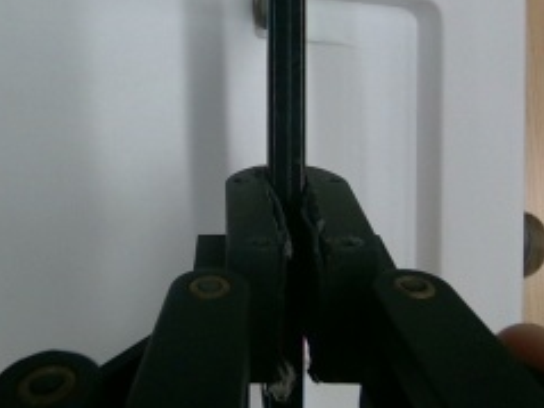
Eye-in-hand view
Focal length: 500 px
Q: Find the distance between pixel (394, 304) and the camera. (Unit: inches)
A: 2.8 in
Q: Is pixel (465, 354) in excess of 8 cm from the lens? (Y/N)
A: N
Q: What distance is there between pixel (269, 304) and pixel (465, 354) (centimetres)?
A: 3.1 cm
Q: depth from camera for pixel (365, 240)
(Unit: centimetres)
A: 8.4 cm
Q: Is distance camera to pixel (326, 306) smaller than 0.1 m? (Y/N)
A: Y
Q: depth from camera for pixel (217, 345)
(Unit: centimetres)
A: 6.3 cm
